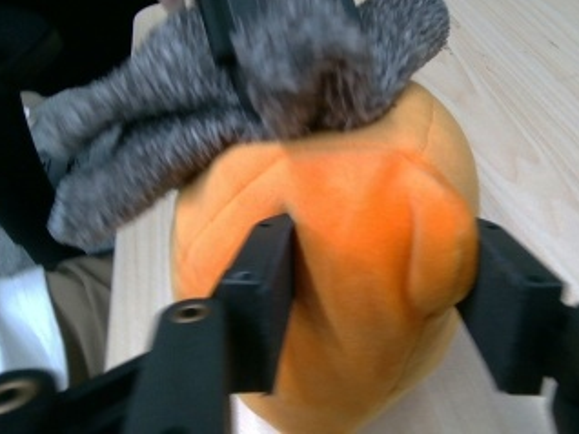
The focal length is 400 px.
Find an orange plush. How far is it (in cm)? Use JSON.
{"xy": [374, 186], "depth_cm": 10.4}
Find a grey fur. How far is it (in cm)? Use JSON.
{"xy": [328, 66], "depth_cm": 10.1}
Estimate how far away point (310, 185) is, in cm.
10.8
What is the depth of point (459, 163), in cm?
10.9
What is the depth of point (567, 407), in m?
0.067
